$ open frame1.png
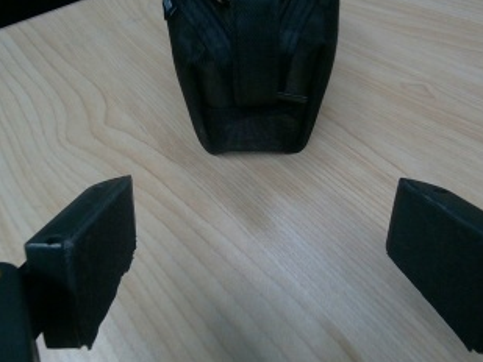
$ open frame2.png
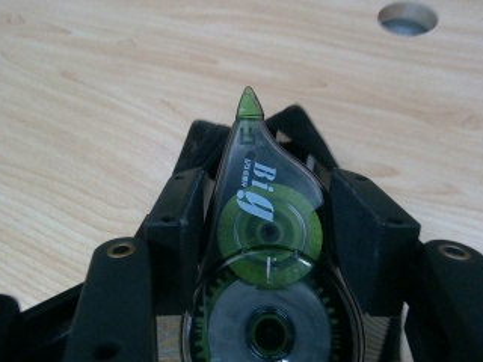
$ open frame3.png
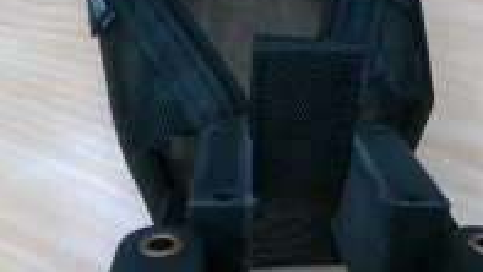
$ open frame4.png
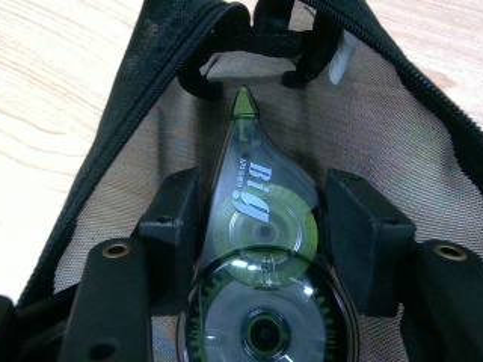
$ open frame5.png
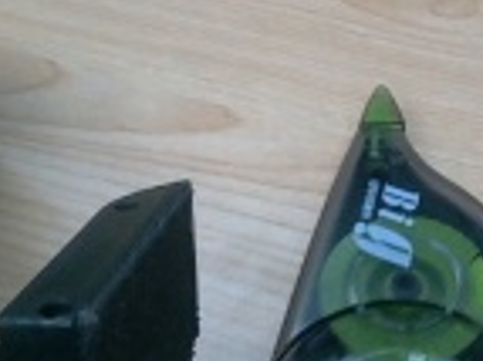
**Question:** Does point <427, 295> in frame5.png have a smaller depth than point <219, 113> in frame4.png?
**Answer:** Yep

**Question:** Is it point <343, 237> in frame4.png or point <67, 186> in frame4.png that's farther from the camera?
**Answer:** point <67, 186> in frame4.png

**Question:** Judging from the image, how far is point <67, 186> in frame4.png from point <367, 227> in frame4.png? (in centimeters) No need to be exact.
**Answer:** 13

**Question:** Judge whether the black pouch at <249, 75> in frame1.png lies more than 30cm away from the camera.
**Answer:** Nope

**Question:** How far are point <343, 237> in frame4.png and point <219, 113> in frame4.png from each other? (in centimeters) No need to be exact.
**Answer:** 9

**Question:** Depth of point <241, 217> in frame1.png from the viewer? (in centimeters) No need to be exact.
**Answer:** 16

